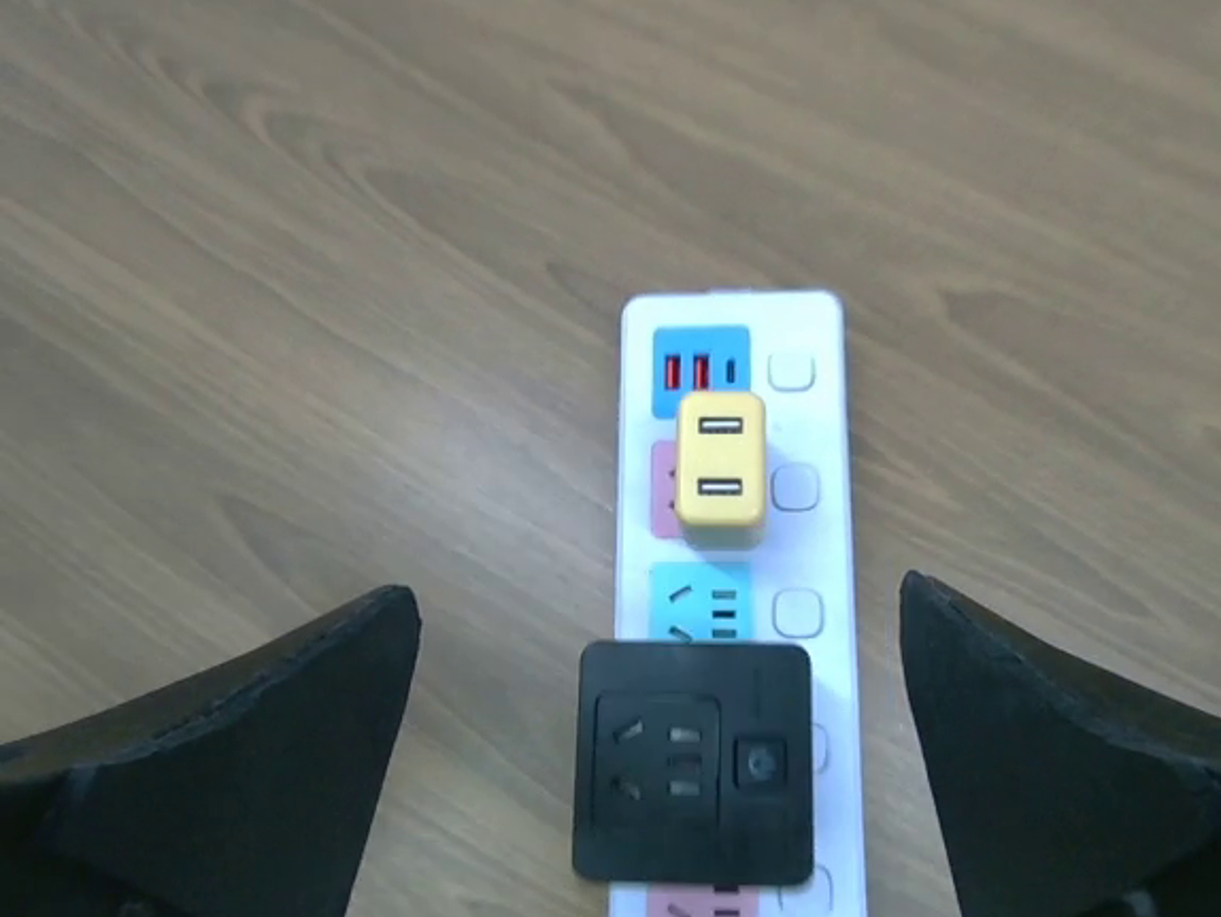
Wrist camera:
If a curtain were drawn across the photo starting from the left edge, would the white power strip be hidden before the centre is? Answer in JSON. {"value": "no"}
Suppose you tipped the photo onto its side so its top edge faced right. Which of the yellow USB adapter or the black cube plug would sit nearer the left edge? Answer in JSON. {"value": "the black cube plug"}
